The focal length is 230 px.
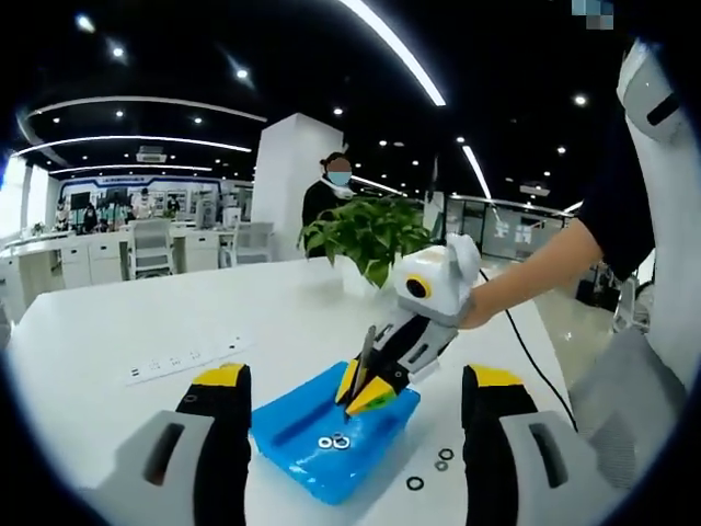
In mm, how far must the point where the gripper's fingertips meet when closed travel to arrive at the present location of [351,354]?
310

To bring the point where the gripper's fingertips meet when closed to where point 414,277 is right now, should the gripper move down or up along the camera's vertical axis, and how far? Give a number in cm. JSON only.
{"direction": "up", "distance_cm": 4.6}

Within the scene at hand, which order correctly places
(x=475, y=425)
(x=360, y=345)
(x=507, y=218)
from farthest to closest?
(x=507, y=218) > (x=360, y=345) > (x=475, y=425)

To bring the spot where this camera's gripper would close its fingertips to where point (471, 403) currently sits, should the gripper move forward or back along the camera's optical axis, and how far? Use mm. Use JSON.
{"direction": "back", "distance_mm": 42}

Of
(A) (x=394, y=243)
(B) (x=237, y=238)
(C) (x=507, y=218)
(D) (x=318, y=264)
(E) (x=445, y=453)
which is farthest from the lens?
(C) (x=507, y=218)

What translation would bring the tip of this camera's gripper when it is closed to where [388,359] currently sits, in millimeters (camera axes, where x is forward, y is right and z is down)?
(98, 29, 37)

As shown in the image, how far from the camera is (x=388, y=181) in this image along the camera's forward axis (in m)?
5.508

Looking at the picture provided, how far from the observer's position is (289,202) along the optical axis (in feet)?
10.093

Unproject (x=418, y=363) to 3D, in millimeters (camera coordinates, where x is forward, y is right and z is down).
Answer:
(194, 59, 92)

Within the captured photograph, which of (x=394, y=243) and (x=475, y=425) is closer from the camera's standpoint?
(x=475, y=425)

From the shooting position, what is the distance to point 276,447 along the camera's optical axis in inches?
7.14

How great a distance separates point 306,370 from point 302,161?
10.880ft

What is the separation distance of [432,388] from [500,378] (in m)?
0.280

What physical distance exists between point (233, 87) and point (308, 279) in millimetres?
3263

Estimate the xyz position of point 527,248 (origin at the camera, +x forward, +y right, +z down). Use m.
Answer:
(4.365, 4.079, -0.361)

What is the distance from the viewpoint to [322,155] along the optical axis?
11.111ft

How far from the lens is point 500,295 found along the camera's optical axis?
23.3cm

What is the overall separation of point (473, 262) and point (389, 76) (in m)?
3.085

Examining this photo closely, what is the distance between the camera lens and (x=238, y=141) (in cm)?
404.4

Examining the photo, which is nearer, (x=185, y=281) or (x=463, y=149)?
(x=185, y=281)

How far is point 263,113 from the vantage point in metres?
3.085

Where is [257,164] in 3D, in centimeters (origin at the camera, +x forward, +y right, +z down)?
(341.9, -164.1, -166.5)

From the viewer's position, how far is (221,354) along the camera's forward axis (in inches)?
13.13

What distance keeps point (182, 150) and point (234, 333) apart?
5894 millimetres

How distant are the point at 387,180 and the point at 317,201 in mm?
4406

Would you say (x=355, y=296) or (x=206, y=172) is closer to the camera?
(x=355, y=296)

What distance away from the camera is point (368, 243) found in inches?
24.91
